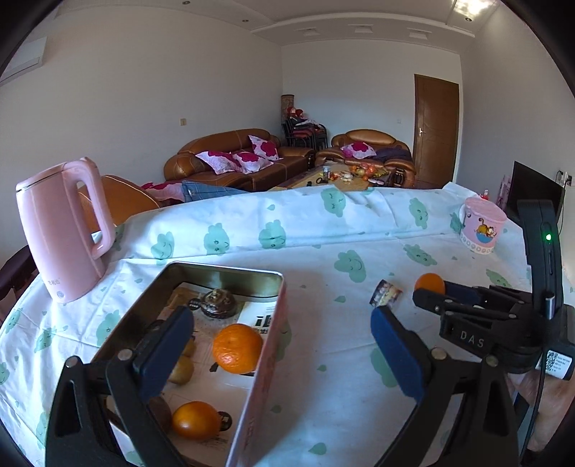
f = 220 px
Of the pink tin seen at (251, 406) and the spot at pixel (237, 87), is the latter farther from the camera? yes
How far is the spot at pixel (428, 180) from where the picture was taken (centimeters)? It's about 333cm away.
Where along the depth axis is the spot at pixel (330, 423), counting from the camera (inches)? Maybe 5in.
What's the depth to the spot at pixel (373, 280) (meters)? 0.27m from the camera.
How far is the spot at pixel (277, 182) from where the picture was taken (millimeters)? 2471mm from the camera.
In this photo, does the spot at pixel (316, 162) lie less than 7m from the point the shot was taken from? yes
